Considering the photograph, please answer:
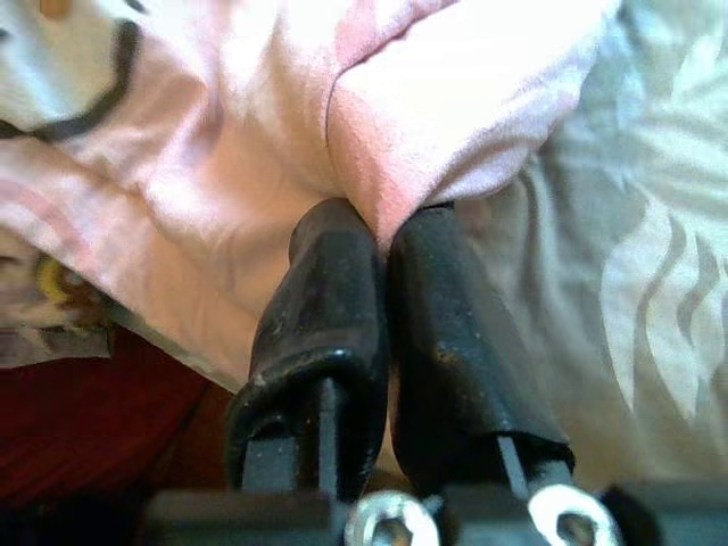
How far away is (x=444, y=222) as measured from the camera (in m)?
0.07

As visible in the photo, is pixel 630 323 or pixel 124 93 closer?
pixel 630 323

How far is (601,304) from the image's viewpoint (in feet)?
0.62

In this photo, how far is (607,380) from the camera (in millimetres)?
185

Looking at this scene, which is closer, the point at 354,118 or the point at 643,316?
the point at 354,118

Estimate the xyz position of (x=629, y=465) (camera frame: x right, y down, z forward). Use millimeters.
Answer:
(113, 81, 187)

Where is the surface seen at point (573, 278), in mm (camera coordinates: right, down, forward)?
(92, 3, 194)

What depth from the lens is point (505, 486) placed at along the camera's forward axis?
0.07m

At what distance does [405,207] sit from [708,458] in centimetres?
18.7

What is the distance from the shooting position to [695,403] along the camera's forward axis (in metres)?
0.18

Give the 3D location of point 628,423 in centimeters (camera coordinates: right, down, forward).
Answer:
(11.0, 6.2, 18.4)

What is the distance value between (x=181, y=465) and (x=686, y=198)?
80.4cm

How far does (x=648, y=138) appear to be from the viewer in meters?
0.20

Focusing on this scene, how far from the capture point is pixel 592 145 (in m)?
0.20

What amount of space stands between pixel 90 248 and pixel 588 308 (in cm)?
23.8

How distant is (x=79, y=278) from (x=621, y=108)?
291mm

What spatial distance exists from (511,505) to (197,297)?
0.19 metres

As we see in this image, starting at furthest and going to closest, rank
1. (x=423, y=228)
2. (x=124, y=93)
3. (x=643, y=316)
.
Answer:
(x=124, y=93), (x=643, y=316), (x=423, y=228)

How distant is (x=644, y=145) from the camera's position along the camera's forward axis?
0.20 metres

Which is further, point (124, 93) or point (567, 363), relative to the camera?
point (124, 93)

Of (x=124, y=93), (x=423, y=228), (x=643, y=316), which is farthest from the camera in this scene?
(x=124, y=93)

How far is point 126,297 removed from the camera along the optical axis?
0.24 metres

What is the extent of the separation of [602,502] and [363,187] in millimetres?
56
